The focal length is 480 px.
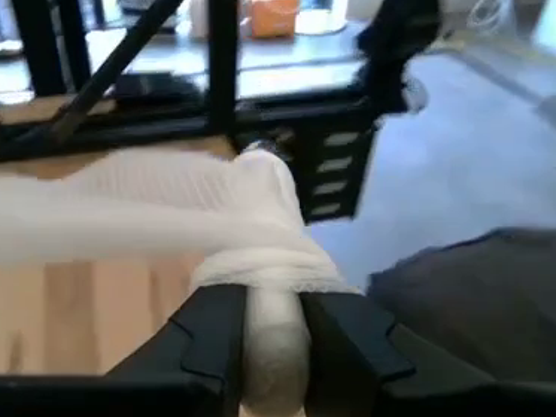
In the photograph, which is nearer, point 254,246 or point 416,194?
point 254,246

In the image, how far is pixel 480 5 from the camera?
324.4 centimetres

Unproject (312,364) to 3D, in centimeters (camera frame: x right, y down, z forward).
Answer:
(0.6, 2.7, 8.4)

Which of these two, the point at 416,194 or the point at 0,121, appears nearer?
the point at 0,121

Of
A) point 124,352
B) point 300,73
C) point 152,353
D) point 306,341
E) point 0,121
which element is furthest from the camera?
point 300,73

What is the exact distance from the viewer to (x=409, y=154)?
200.9 cm

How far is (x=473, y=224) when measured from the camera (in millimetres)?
1667

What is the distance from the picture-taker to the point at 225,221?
0.112 metres

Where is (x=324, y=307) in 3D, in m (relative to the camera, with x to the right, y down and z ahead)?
(0.007, 0.016, 0.080)

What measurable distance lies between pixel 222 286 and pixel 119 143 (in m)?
0.568

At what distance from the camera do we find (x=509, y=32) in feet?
10.530

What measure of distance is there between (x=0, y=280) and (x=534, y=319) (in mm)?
514

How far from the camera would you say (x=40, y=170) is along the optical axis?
55.8 cm

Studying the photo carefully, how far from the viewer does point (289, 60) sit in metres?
2.762

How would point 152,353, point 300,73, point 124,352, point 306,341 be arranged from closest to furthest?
point 152,353 → point 306,341 → point 124,352 → point 300,73

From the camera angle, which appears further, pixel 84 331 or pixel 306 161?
pixel 306 161

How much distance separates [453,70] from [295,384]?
2952mm

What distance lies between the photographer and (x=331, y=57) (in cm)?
283.6

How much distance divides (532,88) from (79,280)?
266.4cm

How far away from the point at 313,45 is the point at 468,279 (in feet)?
8.772

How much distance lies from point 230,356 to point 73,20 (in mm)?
1076

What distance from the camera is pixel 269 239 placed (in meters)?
0.104

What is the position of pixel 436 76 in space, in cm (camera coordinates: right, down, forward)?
(82.3, -70.1, 268.0)
